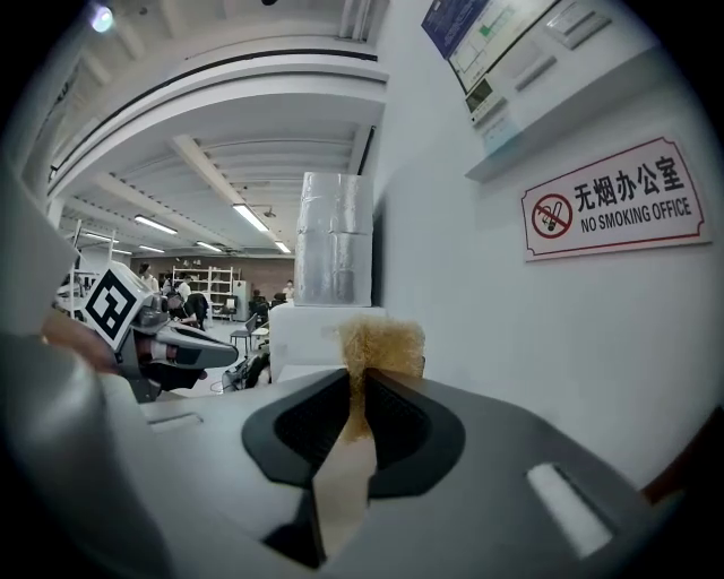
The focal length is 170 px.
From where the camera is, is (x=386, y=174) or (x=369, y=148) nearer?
(x=386, y=174)

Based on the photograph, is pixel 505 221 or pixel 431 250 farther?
pixel 431 250

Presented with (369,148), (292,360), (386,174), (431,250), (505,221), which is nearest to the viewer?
(505,221)

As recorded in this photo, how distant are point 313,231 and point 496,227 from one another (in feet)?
2.292

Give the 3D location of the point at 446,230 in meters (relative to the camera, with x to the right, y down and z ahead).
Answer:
(0.220, -0.136, 0.392)

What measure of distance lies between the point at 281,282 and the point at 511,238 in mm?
4374

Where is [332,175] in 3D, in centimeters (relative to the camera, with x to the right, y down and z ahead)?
(-14.1, -55.7, 78.4)

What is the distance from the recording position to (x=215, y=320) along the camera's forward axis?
402.9 centimetres

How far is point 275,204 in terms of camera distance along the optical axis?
8.857 ft

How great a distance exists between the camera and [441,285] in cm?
40.5

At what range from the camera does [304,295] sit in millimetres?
735

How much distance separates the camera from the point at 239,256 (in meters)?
3.899

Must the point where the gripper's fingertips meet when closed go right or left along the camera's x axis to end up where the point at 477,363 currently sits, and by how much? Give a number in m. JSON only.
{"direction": "right", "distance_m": 0.234}

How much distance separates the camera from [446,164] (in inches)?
14.58

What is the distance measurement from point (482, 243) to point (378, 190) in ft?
2.878

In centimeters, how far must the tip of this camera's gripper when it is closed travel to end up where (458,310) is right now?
32.6

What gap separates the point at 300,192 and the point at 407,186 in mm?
2424

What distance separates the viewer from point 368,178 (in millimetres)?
818

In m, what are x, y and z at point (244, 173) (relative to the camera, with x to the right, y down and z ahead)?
(-1.598, -1.538, 1.855)

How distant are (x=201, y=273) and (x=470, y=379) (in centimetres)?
596.1

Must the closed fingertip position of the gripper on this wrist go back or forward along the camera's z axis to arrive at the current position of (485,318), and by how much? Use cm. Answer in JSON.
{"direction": "forward", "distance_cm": 16.2}

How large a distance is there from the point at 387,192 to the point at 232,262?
184.75 inches

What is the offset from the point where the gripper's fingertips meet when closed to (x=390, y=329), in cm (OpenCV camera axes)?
(2.8, -2.2, 0.6)

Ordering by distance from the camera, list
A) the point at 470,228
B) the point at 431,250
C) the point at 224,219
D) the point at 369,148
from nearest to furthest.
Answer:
the point at 470,228 → the point at 431,250 → the point at 369,148 → the point at 224,219

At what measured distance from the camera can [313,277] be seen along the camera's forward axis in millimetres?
746

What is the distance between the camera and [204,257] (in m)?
3.808
